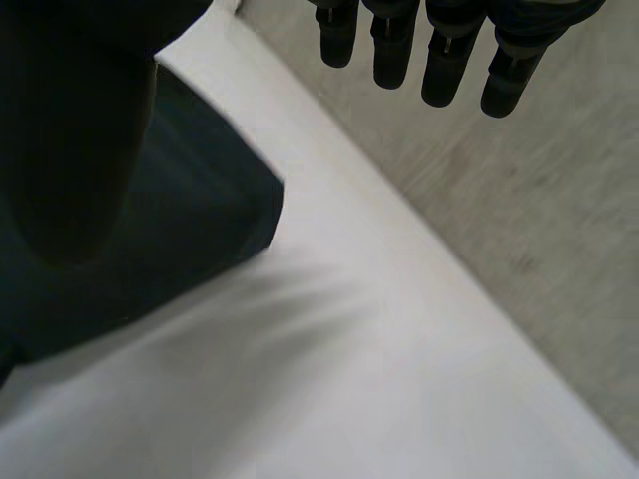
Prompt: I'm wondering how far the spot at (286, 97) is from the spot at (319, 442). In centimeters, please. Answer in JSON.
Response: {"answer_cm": 55}

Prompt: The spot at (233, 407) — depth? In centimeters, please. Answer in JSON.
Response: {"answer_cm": 20}

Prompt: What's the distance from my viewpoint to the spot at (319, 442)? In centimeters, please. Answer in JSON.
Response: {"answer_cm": 22}

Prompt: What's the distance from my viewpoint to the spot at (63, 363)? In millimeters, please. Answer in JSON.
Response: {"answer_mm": 172}

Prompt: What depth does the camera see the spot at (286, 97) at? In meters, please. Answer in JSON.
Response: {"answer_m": 0.65}

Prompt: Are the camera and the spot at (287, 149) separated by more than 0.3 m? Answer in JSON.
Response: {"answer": true}

